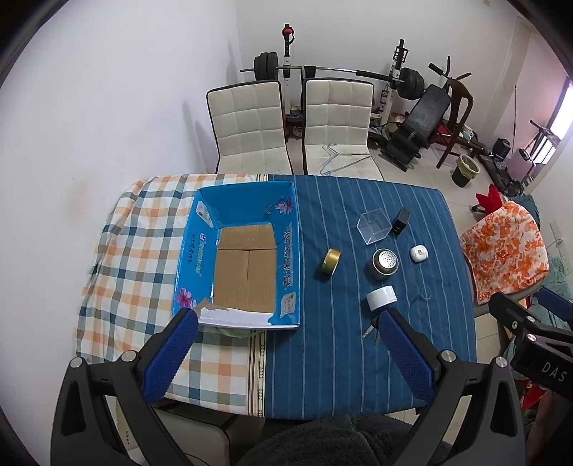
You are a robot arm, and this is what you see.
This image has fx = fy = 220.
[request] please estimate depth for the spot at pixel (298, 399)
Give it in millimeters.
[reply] 389 mm.
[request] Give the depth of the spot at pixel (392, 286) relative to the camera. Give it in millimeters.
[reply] 501 mm.
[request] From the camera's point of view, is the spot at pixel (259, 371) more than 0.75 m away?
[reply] Nope.
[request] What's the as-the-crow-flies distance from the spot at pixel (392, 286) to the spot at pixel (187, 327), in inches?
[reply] 20.2 in.
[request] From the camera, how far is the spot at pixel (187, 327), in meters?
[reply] 0.103 m.
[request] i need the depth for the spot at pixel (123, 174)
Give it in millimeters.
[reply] 600 mm.
